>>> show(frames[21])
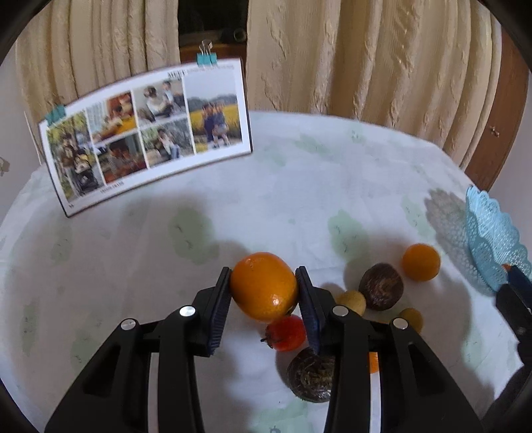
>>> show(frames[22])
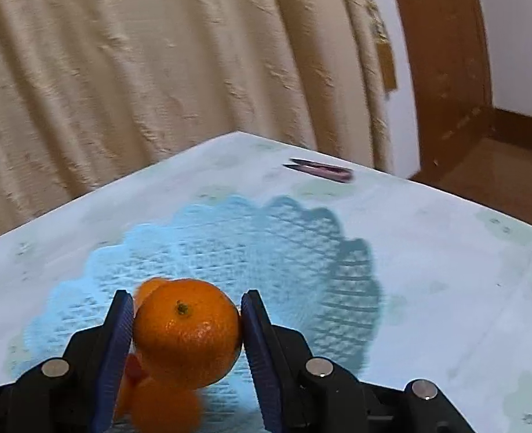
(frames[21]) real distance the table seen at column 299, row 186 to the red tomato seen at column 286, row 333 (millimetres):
171
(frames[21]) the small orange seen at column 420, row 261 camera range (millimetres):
144
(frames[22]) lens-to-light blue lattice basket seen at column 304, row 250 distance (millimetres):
238
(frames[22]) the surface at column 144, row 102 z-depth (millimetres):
627
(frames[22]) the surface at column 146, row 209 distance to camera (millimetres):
421
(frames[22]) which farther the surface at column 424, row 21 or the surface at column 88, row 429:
surface at column 424, row 21
